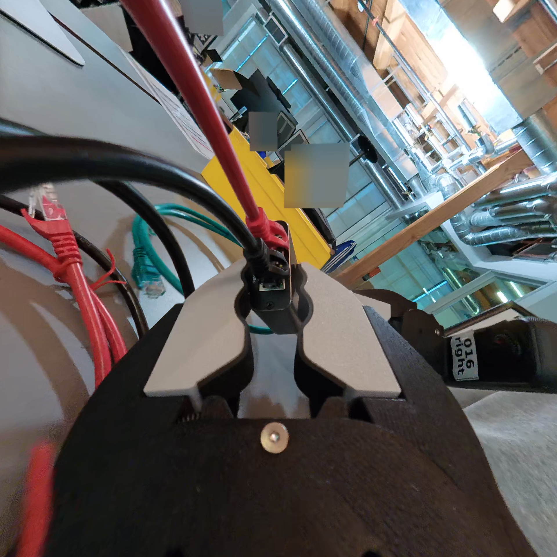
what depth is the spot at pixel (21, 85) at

~7.2 in

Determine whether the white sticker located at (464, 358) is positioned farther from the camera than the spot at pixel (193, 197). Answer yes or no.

yes

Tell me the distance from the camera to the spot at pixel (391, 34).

~135.3 in

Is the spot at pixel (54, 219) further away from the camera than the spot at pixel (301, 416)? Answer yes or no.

no

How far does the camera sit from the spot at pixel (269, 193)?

~15.9 in

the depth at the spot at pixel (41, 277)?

~4.4 in

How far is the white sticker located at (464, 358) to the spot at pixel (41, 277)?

~11.4 in

